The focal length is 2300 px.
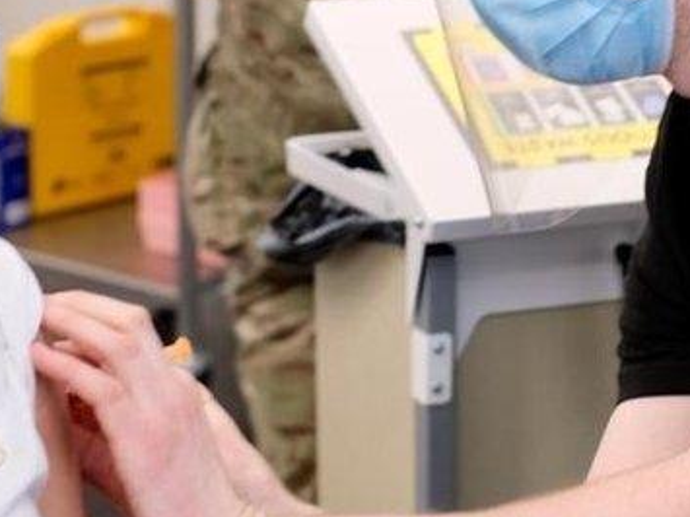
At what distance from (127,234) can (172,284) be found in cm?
41

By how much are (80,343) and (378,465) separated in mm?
1033

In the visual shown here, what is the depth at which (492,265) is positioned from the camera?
2194mm

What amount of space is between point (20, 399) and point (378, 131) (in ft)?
2.66

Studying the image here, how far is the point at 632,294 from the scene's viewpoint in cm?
169

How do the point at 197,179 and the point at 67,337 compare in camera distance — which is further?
the point at 197,179

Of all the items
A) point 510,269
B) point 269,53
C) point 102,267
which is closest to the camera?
point 510,269

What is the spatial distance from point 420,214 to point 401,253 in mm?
223

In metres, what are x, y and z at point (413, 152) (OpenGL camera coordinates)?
(0.06, 0.10, -2.16)

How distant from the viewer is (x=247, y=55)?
294cm

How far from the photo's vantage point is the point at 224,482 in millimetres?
1418

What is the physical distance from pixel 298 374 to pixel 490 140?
84cm

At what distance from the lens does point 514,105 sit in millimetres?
2144

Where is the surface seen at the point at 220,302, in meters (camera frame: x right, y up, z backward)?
(-0.23, -0.08, -4.36)

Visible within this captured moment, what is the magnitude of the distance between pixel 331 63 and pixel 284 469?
2.34ft

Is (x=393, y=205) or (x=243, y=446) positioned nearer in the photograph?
(x=243, y=446)

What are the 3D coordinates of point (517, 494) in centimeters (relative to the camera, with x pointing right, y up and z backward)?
(18, -24, -233)

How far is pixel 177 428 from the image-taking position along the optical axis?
4.59ft

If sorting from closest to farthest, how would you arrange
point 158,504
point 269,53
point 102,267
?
point 158,504
point 269,53
point 102,267

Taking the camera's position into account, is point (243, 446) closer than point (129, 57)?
Yes

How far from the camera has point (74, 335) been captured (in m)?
1.44

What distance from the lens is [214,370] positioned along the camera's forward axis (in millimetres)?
4089

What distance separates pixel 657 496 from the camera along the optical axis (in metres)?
1.33
